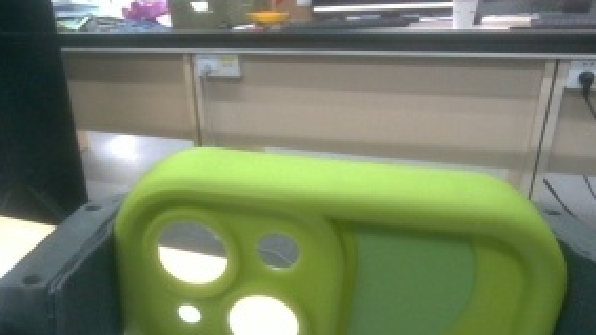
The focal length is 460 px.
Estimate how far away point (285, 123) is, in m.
1.701
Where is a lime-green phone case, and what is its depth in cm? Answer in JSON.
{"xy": [342, 308], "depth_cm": 8.1}
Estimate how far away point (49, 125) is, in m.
1.425
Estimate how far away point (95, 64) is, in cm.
188.1
